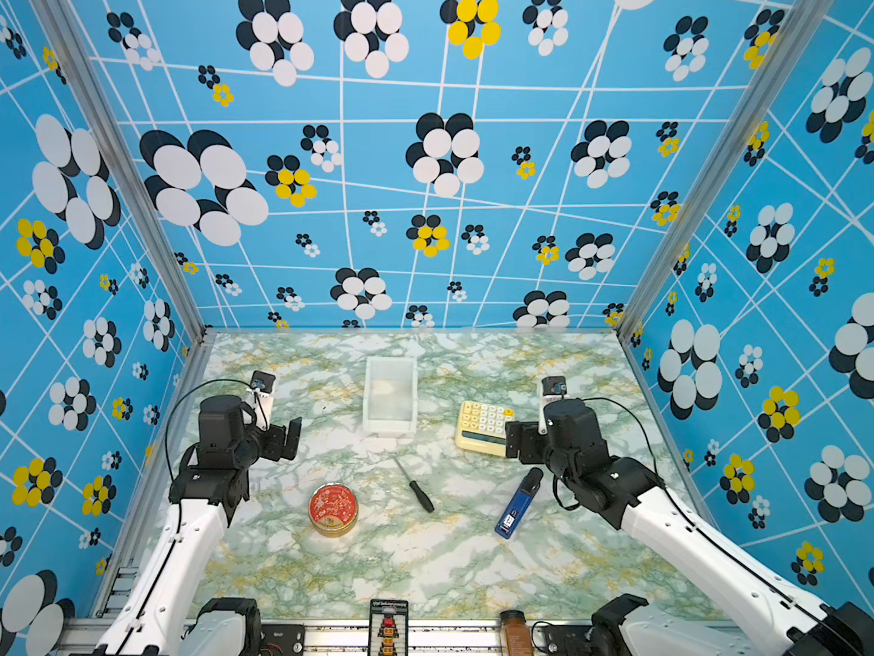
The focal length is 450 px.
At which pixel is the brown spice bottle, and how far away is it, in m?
(519, 654), 0.709 m
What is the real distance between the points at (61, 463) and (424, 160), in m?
0.879
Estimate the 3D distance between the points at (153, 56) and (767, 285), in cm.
116.2
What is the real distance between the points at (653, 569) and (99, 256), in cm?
120.8
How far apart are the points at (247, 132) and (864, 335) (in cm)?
107.1
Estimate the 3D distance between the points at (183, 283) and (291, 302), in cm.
27.4
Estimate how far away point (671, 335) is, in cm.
107.0
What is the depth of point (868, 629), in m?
0.396
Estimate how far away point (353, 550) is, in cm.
86.0
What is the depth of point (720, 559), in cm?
46.3
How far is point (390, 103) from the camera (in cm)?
83.5
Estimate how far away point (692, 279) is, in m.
1.002
